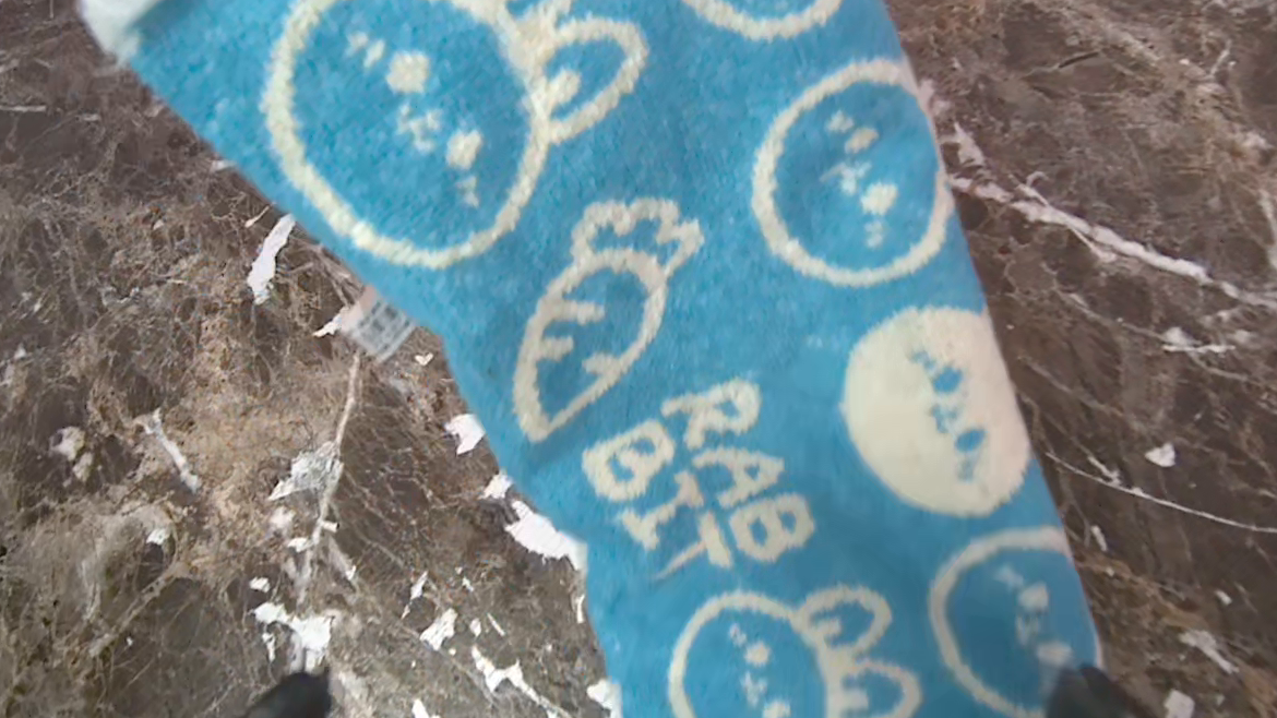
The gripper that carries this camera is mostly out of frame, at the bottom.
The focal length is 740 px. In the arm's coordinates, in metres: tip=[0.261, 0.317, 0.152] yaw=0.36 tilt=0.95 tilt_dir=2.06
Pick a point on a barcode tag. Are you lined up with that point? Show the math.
Barcode tag: pixel (374, 325)
Spot straight below the gripper: (734, 703)
Offset right in the image ≈ -0.146 m
Offset up in the image ≈ 0.124 m
Image right, in the arm's axes = (cos(yaw), sin(yaw)) = (cos(0.36), sin(0.36)) = (0.936, 0.352)
Image up, in the arm's axes = (-sin(yaw), cos(yaw)) = (-0.352, 0.936)
Move = offset right × image right + offset up × image up = -0.146 × (0.936, 0.352) + 0.124 × (-0.352, 0.936) = (-0.180, 0.065) m
New position = tip + move = (0.261, 0.317) + (-0.180, 0.065) = (0.081, 0.382) m
Length of the move = √((-0.180)² + 0.065²) = 0.191 m
Lined up (within 0.02 m)? 0.191 ≥ 0.02, so no
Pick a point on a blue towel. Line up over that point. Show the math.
Blue towel: pixel (629, 179)
Spot straight below the gripper: (734, 703)
Offset right in the image ≈ -0.011 m
Offset up in the image ≈ 0.087 m
Image right, in the arm's axes = (cos(yaw), sin(yaw)) = (cos(0.36), sin(0.36)) = (0.936, 0.352)
Image up, in the arm's axes = (-sin(yaw), cos(yaw)) = (-0.352, 0.936)
Move = offset right × image right + offset up × image up = -0.011 × (0.936, 0.352) + 0.087 × (-0.352, 0.936) = (-0.041, 0.078) m
New position = tip + move = (0.261, 0.317) + (-0.041, 0.078) = (0.220, 0.395) m
Length of the move = √((-0.041)² + 0.078²) = 0.088 m
Already lined up (within 0.02 m)? 0.088 ≥ 0.02, so no
